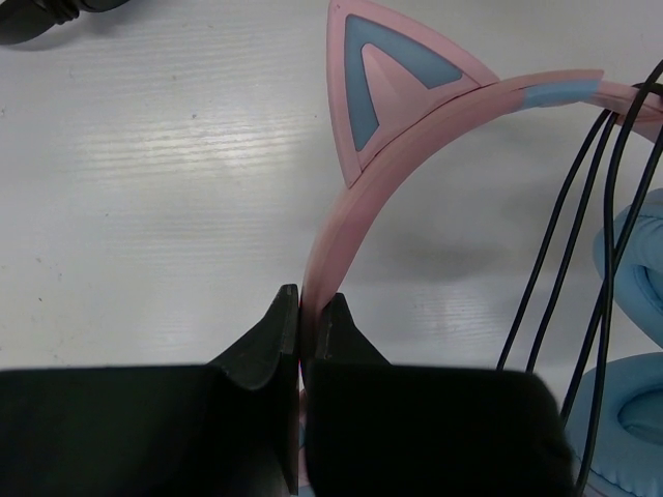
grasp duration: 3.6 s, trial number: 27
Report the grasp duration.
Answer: 3.6 s
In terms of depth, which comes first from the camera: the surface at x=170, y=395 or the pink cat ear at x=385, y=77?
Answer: The surface at x=170, y=395 sits closer.
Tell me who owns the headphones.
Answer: The photo can't tell me who owns the headphones.
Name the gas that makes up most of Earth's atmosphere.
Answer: nitrogen
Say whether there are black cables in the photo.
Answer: yes, there are
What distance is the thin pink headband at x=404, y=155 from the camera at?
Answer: Close to 11.8 centimetres.
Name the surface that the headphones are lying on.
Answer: a pale, whitish surface
